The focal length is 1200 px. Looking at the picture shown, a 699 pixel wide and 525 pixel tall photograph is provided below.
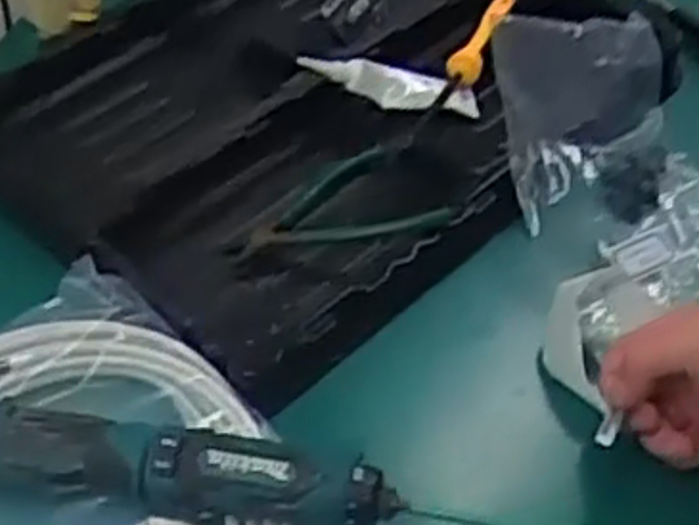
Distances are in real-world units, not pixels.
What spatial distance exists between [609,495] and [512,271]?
176 mm

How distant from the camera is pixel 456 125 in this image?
908mm

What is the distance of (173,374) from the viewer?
0.73m

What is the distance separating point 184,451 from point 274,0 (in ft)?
1.50

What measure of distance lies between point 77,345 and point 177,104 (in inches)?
9.81

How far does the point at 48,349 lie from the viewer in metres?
0.74

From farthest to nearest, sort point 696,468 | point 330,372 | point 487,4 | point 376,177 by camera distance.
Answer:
point 487,4, point 376,177, point 330,372, point 696,468

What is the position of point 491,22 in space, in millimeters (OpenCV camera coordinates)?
(113, -192, 975)

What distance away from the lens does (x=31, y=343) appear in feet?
2.44

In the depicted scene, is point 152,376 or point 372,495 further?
point 152,376

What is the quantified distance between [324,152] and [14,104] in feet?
0.79

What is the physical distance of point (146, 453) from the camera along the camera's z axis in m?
0.67

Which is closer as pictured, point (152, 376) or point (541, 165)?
point (152, 376)

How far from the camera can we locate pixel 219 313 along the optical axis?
2.524 ft

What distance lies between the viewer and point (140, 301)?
743mm

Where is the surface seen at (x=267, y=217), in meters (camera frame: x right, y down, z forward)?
(-0.059, -0.032, 0.853)

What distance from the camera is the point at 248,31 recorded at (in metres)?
0.96

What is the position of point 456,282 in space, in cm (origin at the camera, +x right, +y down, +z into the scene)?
(7.2, 1.4, 81.6)

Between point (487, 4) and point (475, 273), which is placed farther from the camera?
point (487, 4)

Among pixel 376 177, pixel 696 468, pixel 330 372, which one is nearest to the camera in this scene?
pixel 696 468

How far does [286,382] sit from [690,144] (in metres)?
0.37

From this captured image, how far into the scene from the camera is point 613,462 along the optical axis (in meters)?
0.72

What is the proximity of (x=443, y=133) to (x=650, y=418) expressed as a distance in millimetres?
296
